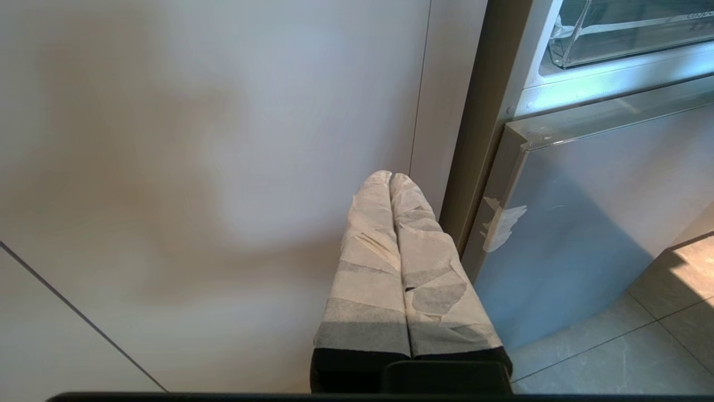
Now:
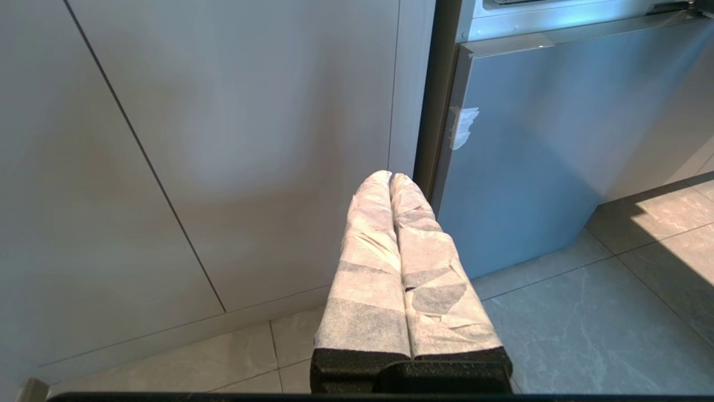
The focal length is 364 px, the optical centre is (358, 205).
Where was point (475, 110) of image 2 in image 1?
[522, 209]
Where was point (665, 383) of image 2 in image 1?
out of view
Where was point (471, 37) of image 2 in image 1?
[519, 111]
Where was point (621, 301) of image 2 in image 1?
[672, 384]
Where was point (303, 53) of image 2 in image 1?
[282, 151]
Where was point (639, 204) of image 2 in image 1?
[677, 252]
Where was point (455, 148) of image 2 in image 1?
[492, 249]
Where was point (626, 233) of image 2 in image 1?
[667, 291]
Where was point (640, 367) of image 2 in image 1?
out of view
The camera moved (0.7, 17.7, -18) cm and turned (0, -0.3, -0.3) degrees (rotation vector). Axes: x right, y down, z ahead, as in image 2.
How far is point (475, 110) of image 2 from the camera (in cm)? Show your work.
Same point in image 1: (522, 209)
Lens distortion: small
Without the rotation = (522, 209) rotated by (0, 0.3, 0.3) degrees = (524, 210)
Disparity in y = 210 - 110 = 100 px
Pixels from centre = 210 - 205 = 5 px
Depth = (focal length * move down - pixels from centre * move ahead) / disparity = (364 * 17.7 - 5 * (-18)) / 100 = (6442.8 - (-90)) / 100 = 6532.8 / 100 = 65.3 cm
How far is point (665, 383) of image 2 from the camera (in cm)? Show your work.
Same point in image 1: out of view, so can't triangulate
Depth: about 97.4 cm
